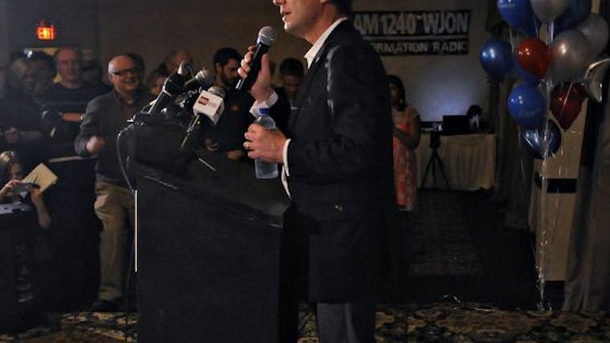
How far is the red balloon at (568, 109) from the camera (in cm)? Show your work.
Edges: (567, 83), (567, 129)
Physical span ≈ 24.8 cm
Apparent span = 129 - 83 = 46 px
Focal length ≈ 810 px
Distance from the camera = focal length * physical span / apparent span = 810 * 24.8 / 46 = 436.7 cm
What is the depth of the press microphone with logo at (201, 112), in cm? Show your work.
Edges: (216, 86), (188, 150)
Physical span ≈ 18.1 cm
Apparent span = sqrt((216 - 188)^2 + (150 - 86)^2) = 70 px
Distance from the camera = focal length * physical span / apparent span = 810 * 18.1 / 70 = 209.4 cm
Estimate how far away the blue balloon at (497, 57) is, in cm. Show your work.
Edges: (497, 37), (497, 81)
Physical span ≈ 25.5 cm
Apparent span = 81 - 37 = 44 px
Distance from the camera = focal length * physical span / apparent span = 810 * 25.5 / 44 = 469.4 cm
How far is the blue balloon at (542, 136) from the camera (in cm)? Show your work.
Edges: (525, 147), (562, 131)
Physical span ≈ 22.2 cm
Apparent span = sqrt((562 - 525)^2 + (147 - 131)^2) = 40 px
Distance from the camera = focal length * physical span / apparent span = 810 * 22.2 / 40 = 449.6 cm
